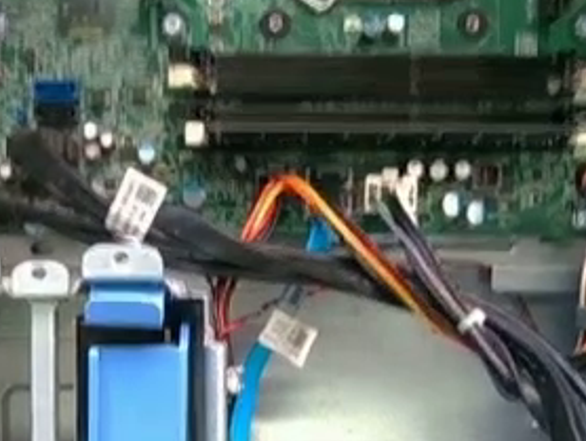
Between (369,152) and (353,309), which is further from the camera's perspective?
(353,309)

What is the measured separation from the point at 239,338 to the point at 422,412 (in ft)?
0.33

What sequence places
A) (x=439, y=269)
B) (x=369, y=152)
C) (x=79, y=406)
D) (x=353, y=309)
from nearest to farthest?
1. (x=79, y=406)
2. (x=439, y=269)
3. (x=369, y=152)
4. (x=353, y=309)

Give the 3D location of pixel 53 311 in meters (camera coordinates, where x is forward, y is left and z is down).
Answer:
(0.178, 0.052, 0.020)

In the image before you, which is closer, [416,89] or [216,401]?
[216,401]

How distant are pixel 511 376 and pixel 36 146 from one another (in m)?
0.17

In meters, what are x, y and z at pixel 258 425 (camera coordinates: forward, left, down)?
(0.332, 0.014, 0.083)

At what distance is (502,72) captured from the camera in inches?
12.91

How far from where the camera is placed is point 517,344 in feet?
0.89

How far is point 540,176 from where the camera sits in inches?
13.16

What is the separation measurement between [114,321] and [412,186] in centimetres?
15.8

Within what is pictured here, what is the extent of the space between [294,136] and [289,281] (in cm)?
6.5

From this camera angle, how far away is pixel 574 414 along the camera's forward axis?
24.4 centimetres

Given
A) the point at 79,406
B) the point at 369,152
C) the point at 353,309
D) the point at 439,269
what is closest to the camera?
the point at 79,406

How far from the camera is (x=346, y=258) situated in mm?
276

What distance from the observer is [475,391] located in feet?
1.12

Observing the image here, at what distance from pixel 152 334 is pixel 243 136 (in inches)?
5.51

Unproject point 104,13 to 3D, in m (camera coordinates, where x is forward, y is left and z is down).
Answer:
(0.320, 0.072, -0.077)

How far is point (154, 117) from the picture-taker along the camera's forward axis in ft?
1.05

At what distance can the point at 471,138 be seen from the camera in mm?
318

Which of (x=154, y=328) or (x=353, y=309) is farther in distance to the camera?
(x=353, y=309)

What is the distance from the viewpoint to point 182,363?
0.18m

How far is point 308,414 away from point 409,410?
0.136 feet
